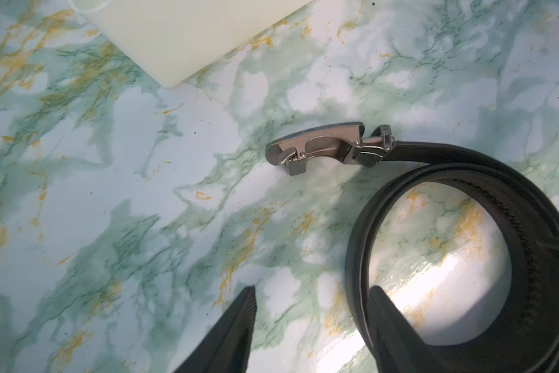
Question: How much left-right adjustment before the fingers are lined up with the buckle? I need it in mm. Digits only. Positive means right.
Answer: 21

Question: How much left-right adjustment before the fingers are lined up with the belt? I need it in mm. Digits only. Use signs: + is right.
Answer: 144

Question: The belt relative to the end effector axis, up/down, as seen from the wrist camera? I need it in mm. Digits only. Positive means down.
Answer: 67

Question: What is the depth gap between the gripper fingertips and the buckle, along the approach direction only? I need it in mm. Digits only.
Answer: 81

